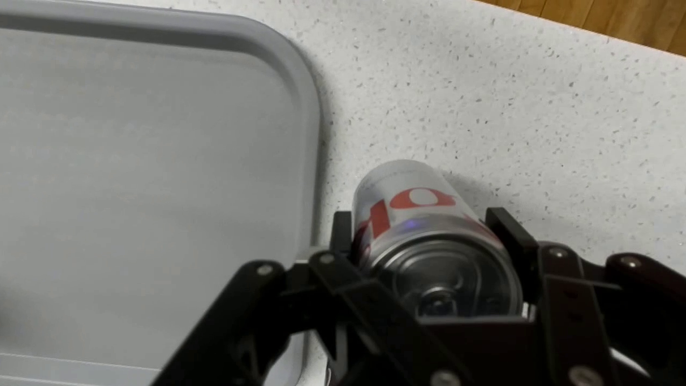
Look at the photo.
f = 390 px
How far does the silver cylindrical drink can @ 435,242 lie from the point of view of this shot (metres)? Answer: 0.13 m.
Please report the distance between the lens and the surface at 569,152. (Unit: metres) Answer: 0.26 m.
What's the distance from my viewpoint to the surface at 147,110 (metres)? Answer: 0.26 m.
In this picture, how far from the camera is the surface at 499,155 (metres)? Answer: 0.26 m.
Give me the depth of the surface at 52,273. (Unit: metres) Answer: 0.31 m.
